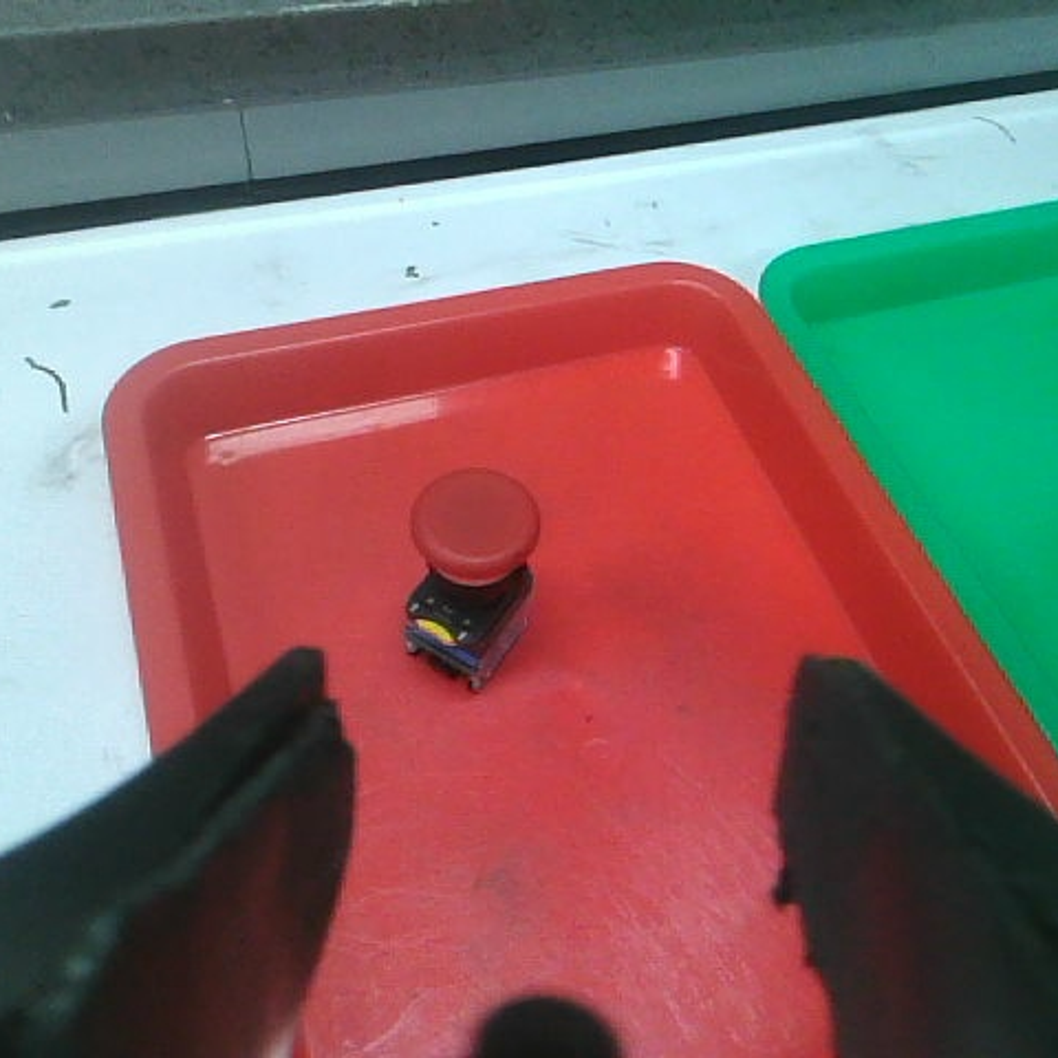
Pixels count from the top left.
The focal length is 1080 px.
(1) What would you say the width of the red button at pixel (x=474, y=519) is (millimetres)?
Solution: ~37 millimetres
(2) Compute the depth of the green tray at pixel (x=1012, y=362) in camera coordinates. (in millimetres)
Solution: ~493 millimetres
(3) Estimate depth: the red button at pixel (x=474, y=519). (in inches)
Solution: ~12.5 inches
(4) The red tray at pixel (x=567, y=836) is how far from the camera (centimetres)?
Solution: ~33.6 centimetres
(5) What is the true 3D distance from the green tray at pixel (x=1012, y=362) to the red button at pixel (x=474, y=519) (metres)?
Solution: ~0.295 metres
